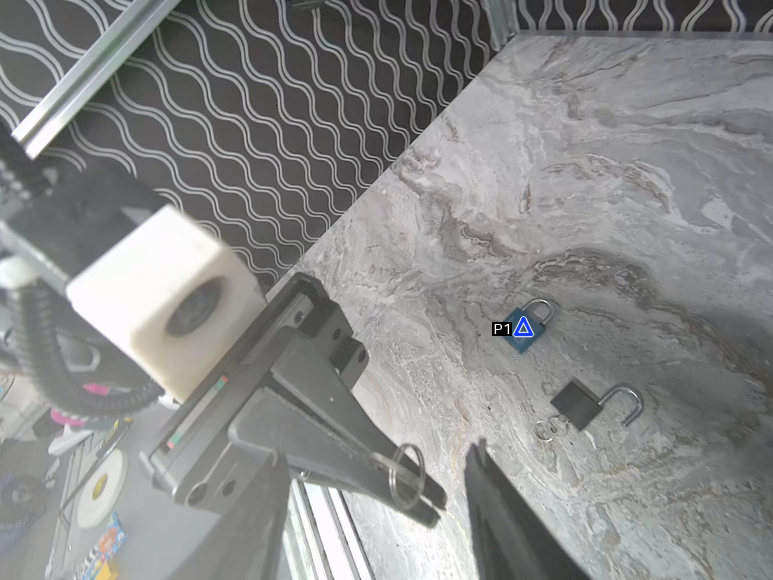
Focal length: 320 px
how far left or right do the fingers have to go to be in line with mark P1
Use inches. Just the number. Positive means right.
+6.4

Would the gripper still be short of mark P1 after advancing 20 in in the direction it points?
No

